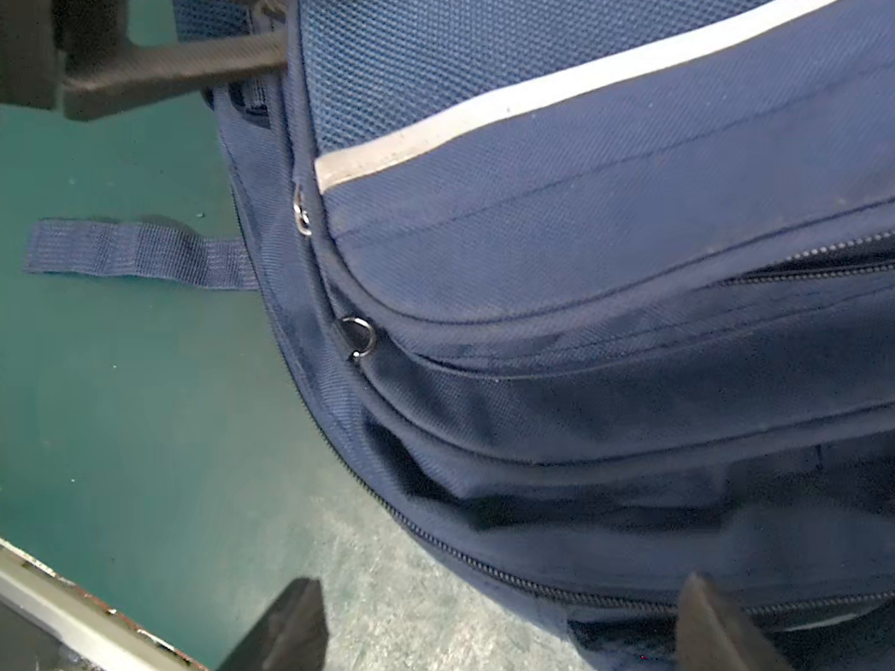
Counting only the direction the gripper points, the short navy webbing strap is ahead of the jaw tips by 204 millimetres.
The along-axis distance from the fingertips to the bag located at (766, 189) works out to 67 millimetres.
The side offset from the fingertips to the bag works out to 67 millimetres right.
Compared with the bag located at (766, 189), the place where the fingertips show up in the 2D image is lower.
